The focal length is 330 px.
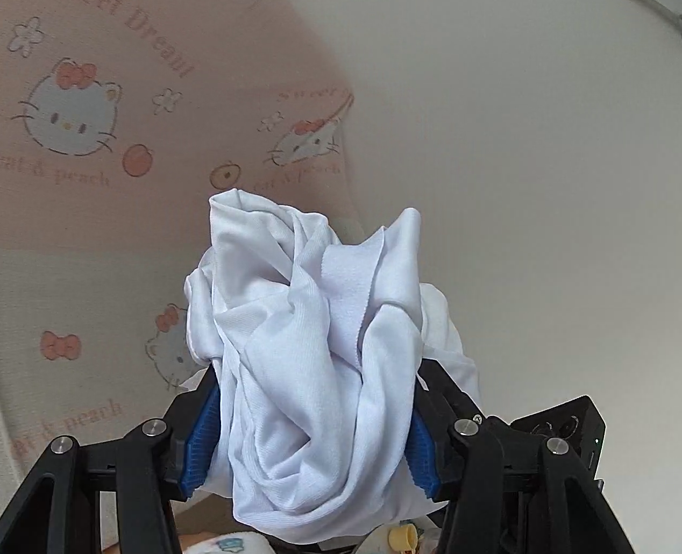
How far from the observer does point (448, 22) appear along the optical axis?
0.574 m

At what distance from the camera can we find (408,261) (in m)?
0.106

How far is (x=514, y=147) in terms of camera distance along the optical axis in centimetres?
64.0

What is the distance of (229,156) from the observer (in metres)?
0.639

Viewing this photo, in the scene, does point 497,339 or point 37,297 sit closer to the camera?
point 37,297

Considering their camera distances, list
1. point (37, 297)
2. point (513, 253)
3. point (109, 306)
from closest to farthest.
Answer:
point (37, 297) → point (109, 306) → point (513, 253)

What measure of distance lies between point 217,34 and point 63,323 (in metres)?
0.514

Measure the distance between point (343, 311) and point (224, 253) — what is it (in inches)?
1.71

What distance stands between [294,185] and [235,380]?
28.26 inches

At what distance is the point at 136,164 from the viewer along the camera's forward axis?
48.0 cm

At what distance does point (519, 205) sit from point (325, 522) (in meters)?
0.766

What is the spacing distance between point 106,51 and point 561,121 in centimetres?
83.8

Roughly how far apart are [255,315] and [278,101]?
691mm

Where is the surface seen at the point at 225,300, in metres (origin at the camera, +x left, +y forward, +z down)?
(0.038, 0.105, 0.008)

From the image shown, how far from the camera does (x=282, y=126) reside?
27.82 inches

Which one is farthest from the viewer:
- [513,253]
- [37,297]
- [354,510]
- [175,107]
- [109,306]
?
[513,253]

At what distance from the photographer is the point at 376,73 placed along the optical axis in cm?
74.2

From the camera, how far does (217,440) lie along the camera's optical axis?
86mm

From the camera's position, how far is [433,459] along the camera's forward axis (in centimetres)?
7.1

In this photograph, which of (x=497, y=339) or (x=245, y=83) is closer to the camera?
(x=245, y=83)

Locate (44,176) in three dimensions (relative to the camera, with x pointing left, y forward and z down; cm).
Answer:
(41.2, 31.0, -14.3)

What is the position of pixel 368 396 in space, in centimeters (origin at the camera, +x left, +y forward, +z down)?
(-0.8, 8.7, 3.3)

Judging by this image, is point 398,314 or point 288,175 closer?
point 398,314
